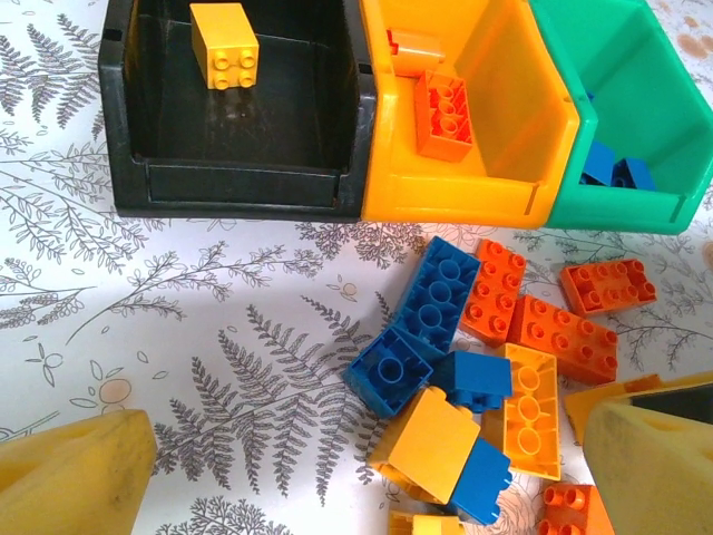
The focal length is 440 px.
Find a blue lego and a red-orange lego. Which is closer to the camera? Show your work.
Blue lego: pixel (390, 372), depth ~ 21.5 cm
Red-orange lego: pixel (583, 346), depth ~ 24.8 cm
Comparison: 21.5 < 24.8
Answer: blue lego
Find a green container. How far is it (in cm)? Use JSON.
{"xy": [609, 47], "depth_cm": 35.3}
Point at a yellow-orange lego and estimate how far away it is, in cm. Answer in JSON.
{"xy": [226, 47], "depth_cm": 25.8}
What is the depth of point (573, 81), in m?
0.257
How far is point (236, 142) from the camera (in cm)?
26.7
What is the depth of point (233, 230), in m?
0.245
